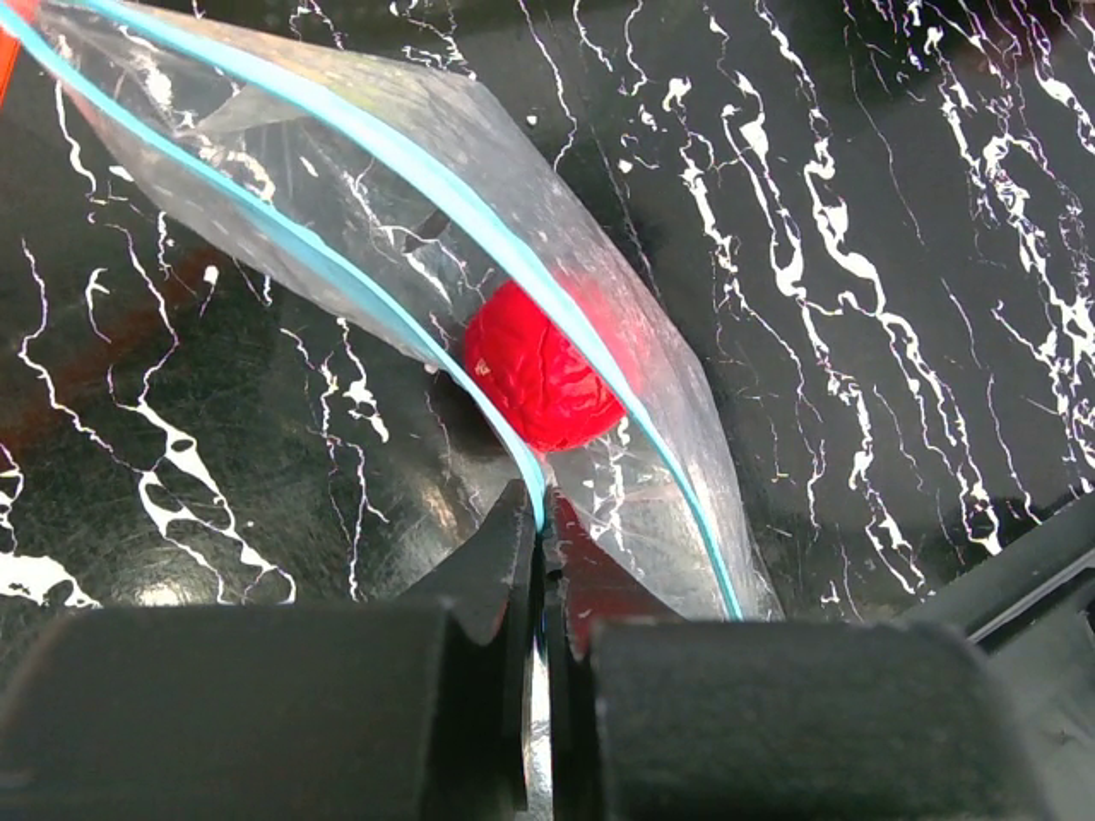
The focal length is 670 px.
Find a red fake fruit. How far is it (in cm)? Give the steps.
Location: (526, 366)
Edges: (479, 309), (588, 441)
Size in the image = sqrt((588 - 479)**2 + (441 - 309)**2) = 171 px
Real size ~ 6.2 cm
Depth = focal length * real size / size in the image = 670 * 6.2 / 171 = 24.3 cm
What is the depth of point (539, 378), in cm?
23.2
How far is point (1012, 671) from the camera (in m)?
0.349
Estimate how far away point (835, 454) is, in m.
0.333
